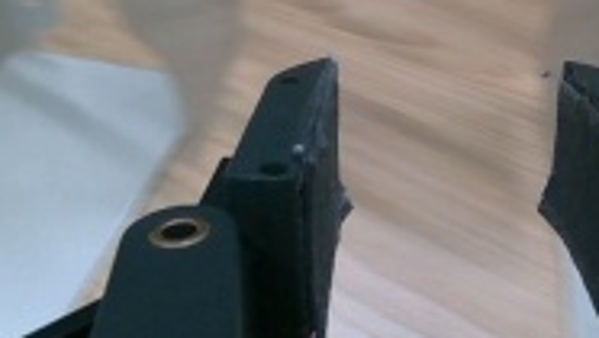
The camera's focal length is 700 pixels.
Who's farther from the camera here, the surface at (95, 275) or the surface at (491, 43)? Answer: surface at (491, 43)
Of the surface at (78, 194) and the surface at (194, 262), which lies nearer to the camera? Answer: surface at (194, 262)
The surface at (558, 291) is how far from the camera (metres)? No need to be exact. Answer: 0.21
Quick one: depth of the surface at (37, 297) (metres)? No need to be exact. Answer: 0.22
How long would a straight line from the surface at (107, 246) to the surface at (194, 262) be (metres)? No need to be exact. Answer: 0.17
